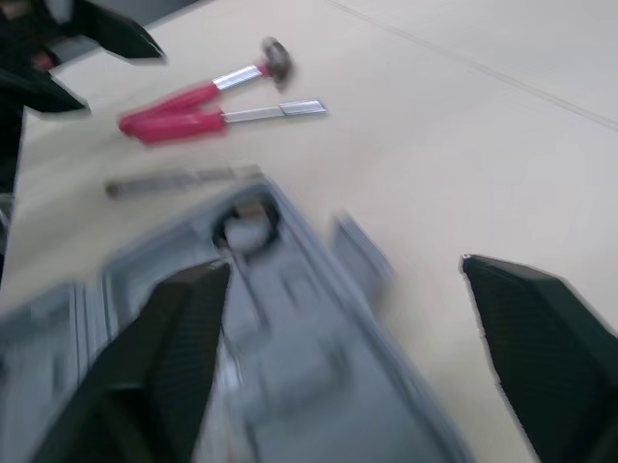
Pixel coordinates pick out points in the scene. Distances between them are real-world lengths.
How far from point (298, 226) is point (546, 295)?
0.18 meters

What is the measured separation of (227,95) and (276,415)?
0.35 m

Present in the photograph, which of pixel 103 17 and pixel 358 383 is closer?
pixel 358 383

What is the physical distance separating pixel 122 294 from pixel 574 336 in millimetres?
243

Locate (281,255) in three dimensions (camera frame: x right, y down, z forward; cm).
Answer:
(-1.8, 1.4, 23.8)

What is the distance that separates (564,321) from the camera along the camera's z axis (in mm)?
65

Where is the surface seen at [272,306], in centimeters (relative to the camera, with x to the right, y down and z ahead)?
(-2.1, 4.2, 21.5)

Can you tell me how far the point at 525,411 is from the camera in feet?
0.25

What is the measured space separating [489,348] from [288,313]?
131mm

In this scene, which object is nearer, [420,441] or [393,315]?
[420,441]

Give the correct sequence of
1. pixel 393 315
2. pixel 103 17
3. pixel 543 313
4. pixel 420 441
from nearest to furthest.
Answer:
pixel 543 313, pixel 420 441, pixel 393 315, pixel 103 17

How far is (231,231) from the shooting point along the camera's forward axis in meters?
0.26

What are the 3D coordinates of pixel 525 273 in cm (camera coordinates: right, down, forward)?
(4.5, 0.9, 7.9)

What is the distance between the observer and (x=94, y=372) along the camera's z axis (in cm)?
6.1

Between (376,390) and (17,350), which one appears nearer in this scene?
(376,390)

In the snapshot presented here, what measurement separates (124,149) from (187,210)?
159 mm

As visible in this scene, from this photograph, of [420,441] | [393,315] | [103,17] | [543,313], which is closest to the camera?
[543,313]

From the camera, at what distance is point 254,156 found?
33.6 cm

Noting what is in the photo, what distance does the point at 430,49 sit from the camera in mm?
393

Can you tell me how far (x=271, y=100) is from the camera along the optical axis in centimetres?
39.4

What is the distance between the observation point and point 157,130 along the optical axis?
0.37m

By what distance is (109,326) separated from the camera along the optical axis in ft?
0.73

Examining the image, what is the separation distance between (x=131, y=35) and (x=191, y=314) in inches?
10.79
